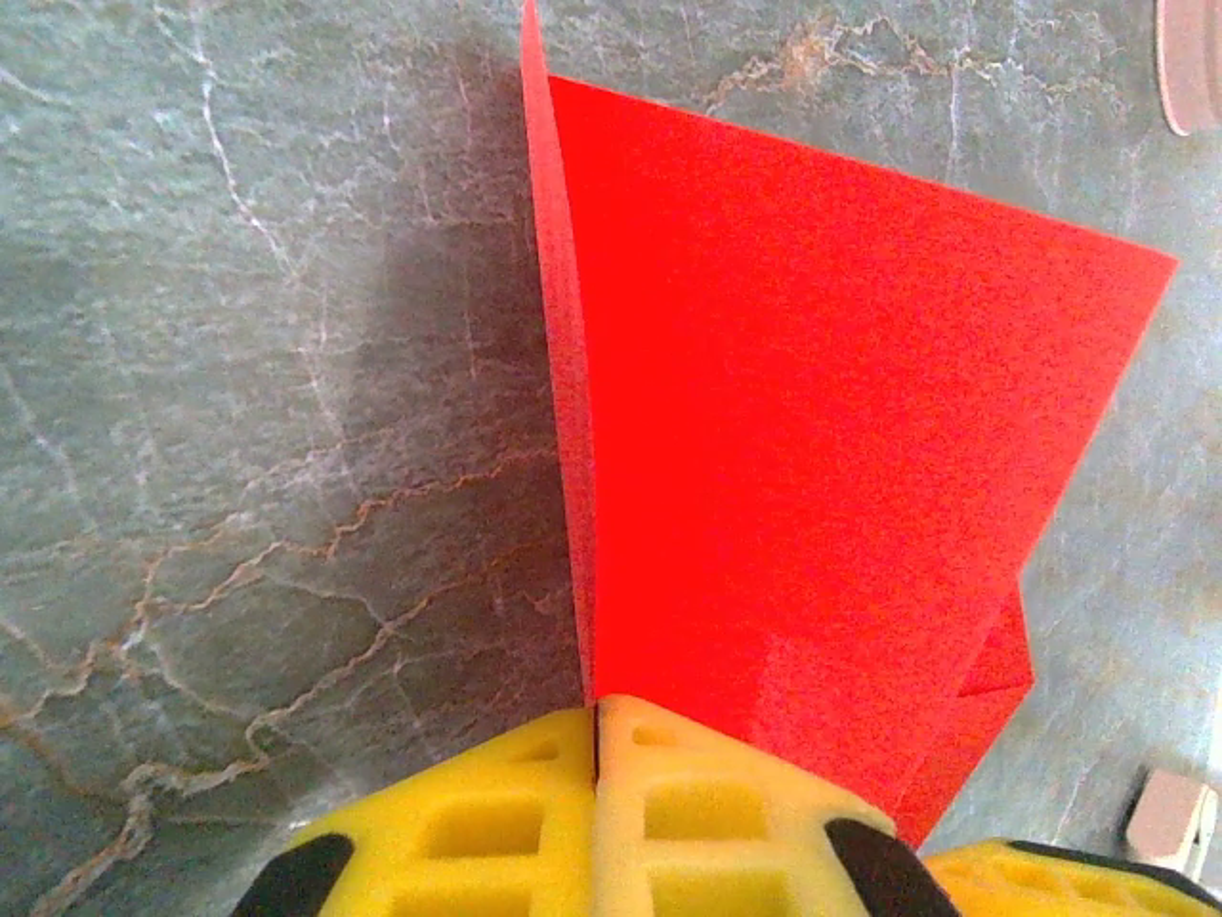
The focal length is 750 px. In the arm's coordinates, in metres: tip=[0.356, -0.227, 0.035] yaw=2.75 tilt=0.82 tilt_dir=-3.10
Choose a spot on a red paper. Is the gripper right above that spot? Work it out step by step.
Red paper: at (854, 363)
Where the gripper would land: (509, 686)
Gap right in the image ≈ 0.068 m
Gap up in the image ≈ 0.045 m
Image right, in the arm's axes = (cos(yaw), sin(yaw)) = (cos(2.75), sin(2.75)) = (-0.924, 0.382)
Image up, in the arm's axes = (-sin(yaw), cos(yaw)) = (-0.382, -0.924)
Move = gap right × image right + gap up × image up = 0.068 × (-0.924, 0.382) + 0.045 × (-0.382, -0.924) = (-0.080, -0.016) m
New position = tip + move = (0.356, -0.227) + (-0.080, -0.016) = (0.276, -0.243) m
Distance to move = √((-0.080)² + (-0.016)²) = 0.082 m
Lined up (within 0.02 m)? 0.082 ≥ 0.02, so no
